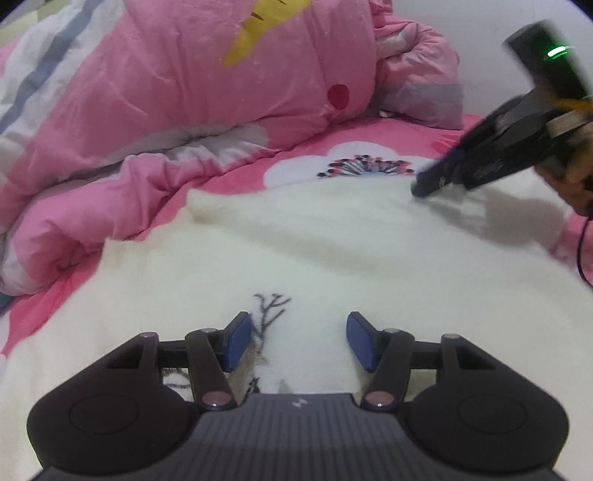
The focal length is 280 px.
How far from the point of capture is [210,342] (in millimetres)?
96

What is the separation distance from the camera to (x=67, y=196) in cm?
22.9

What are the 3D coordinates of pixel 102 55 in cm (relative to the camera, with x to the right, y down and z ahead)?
(-24.0, -24.1, 20.5)

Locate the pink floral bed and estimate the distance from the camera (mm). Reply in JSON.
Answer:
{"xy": [304, 155], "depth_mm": 373}

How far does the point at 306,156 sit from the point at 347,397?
0.349 meters

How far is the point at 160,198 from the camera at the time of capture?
29.9 cm

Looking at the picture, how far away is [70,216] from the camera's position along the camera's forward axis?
0.222 metres

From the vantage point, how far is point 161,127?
305 mm

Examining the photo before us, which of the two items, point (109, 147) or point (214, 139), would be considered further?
point (214, 139)

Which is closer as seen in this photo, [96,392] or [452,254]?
[96,392]

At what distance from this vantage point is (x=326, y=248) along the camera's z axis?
199 millimetres

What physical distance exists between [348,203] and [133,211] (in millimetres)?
229

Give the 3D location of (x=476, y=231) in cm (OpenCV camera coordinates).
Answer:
(13.9, -1.8, 18.6)

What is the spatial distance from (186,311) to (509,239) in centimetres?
24.4

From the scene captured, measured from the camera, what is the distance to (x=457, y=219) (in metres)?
0.201

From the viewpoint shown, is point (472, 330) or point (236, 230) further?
point (236, 230)

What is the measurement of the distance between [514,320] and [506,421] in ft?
0.352

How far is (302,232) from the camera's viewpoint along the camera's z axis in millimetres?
217
